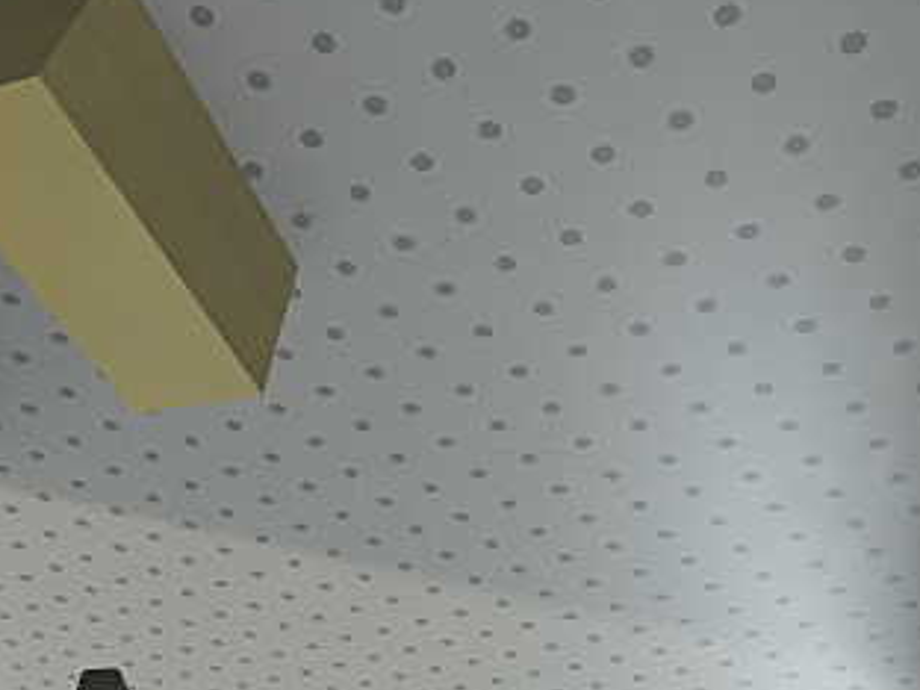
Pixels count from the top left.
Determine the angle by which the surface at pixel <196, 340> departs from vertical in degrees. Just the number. 90
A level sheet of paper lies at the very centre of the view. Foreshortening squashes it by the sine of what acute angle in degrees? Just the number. 42
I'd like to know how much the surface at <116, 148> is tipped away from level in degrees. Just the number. 90
